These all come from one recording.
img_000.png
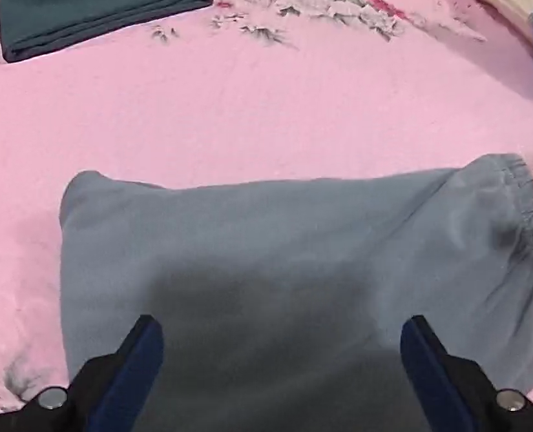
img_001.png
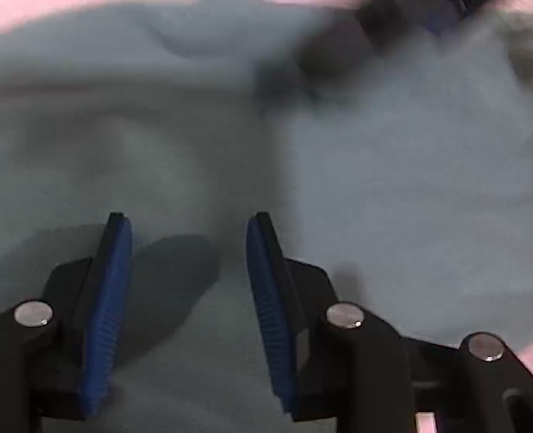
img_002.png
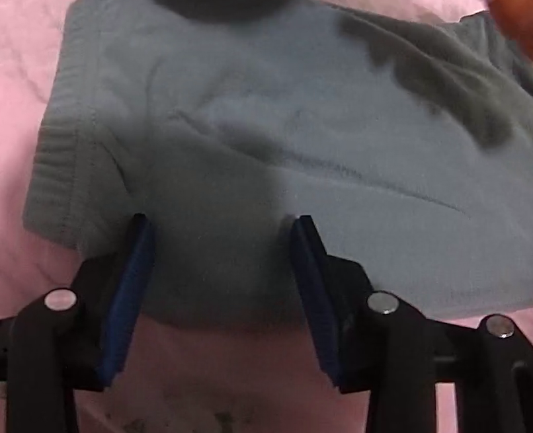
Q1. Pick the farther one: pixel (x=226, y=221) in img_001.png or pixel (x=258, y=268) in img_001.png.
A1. Pixel (x=226, y=221) in img_001.png.

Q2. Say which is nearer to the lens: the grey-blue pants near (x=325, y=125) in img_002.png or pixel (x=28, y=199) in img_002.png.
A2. Pixel (x=28, y=199) in img_002.png.

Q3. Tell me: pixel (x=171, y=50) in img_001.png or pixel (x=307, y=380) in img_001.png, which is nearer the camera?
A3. Pixel (x=307, y=380) in img_001.png.

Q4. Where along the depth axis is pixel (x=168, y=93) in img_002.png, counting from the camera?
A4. About 0.135 metres.

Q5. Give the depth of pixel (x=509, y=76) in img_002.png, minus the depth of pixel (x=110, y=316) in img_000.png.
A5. 0.059 metres.

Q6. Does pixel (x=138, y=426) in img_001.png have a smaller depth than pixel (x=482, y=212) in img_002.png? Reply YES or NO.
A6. YES.

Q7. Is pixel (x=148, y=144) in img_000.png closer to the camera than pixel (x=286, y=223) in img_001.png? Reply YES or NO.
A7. NO.

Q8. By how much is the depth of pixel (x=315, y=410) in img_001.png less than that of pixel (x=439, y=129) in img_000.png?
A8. 0.237 metres.

